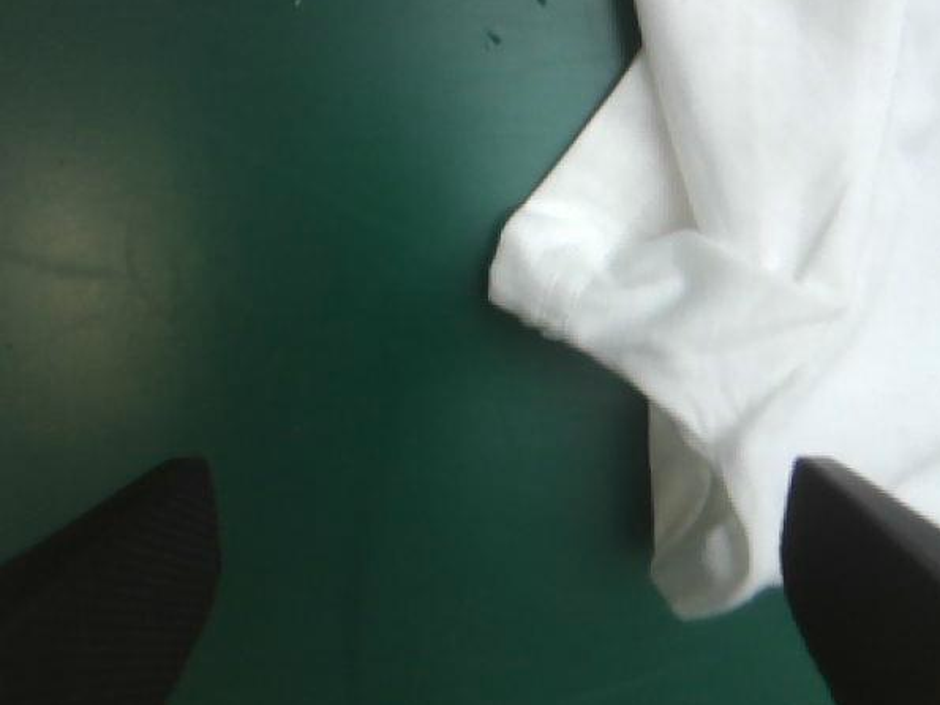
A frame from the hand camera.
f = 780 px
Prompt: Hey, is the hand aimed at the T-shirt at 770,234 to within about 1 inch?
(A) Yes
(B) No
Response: B

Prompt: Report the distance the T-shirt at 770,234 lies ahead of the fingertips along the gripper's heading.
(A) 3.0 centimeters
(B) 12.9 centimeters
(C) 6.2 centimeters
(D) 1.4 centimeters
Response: C

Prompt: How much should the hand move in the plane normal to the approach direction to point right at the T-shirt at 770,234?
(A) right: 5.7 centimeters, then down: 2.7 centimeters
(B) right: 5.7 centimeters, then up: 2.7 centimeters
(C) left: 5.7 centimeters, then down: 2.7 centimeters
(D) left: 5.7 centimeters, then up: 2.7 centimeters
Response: B

